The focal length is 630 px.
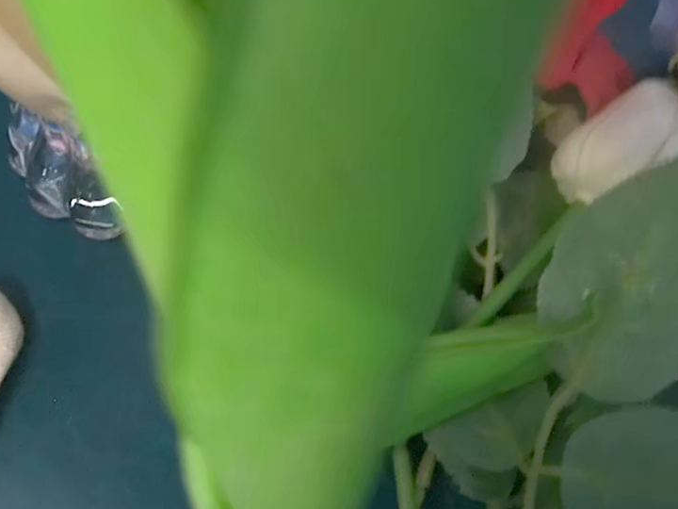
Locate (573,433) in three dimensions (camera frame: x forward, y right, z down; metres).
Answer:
(0.178, 0.059, 0.042)

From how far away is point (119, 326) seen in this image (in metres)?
0.207

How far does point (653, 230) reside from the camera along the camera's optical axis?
176mm

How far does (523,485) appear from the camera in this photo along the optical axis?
18.7cm

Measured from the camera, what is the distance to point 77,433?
7.72 inches

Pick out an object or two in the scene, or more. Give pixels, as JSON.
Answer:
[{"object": "red rose", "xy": [583, 40]}]

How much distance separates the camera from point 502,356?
170mm

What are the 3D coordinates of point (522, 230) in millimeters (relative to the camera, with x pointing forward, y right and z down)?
(199, 54, -8)

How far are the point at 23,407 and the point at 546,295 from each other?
16.1cm

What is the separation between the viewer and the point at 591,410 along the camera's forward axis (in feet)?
0.588

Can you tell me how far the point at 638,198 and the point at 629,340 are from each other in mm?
34

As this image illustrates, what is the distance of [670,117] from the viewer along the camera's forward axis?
196mm

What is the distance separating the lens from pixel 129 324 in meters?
0.208
